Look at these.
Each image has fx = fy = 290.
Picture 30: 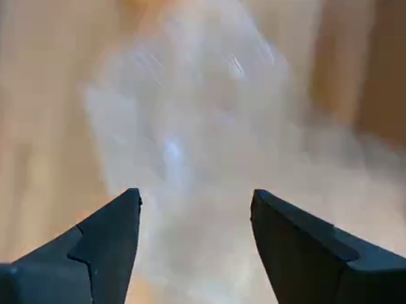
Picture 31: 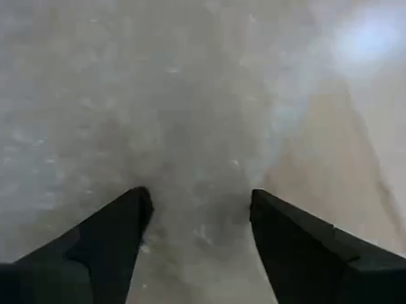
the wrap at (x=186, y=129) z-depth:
10.2 cm.
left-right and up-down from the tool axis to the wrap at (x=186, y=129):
Left: 0.7 cm / up: 2.9 cm.
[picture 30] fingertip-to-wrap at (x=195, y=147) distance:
19.6 cm.
